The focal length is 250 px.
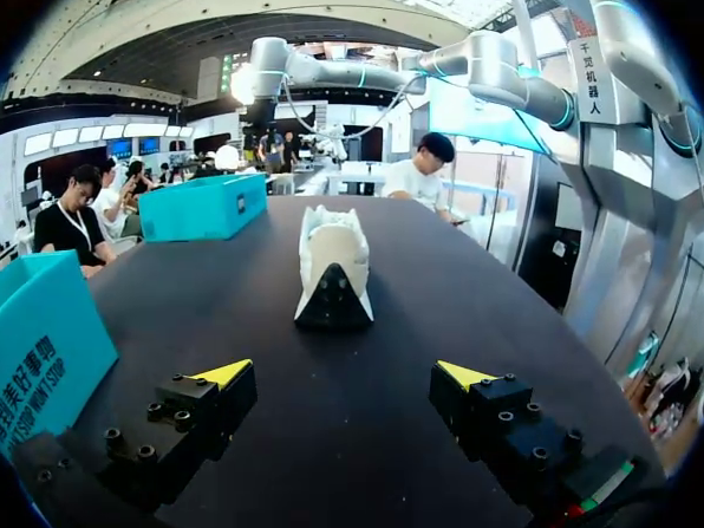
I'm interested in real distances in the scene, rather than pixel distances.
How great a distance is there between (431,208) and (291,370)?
62.40 inches

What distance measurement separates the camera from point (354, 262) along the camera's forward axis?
25.9cm

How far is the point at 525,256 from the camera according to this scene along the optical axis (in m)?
1.658

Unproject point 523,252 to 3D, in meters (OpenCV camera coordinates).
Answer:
(1.361, -0.102, 1.642)

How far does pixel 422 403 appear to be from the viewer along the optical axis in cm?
19.4

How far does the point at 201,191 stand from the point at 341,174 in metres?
1.894

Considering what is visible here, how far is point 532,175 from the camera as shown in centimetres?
146.9

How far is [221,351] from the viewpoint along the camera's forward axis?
0.236 metres

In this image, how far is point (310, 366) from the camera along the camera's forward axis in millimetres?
231

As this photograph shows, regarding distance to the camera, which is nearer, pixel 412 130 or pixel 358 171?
pixel 358 171

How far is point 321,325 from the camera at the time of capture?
0.276 m

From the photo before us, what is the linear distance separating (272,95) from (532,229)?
1908 millimetres

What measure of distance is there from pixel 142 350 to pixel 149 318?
0.070 m

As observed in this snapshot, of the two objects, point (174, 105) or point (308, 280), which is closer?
point (308, 280)

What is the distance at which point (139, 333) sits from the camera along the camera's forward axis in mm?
233

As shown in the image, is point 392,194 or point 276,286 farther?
point 392,194

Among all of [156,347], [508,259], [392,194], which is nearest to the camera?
[156,347]

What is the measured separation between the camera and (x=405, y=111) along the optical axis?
18.970ft

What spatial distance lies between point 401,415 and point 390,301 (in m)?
0.184

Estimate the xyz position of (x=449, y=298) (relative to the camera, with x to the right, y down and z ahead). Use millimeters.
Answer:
(151, 52, 364)

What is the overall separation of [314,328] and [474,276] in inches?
12.52

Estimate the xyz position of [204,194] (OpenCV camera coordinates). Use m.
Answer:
(-0.349, -0.169, 0.506)

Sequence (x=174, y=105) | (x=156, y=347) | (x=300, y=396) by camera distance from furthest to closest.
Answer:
(x=174, y=105) → (x=156, y=347) → (x=300, y=396)
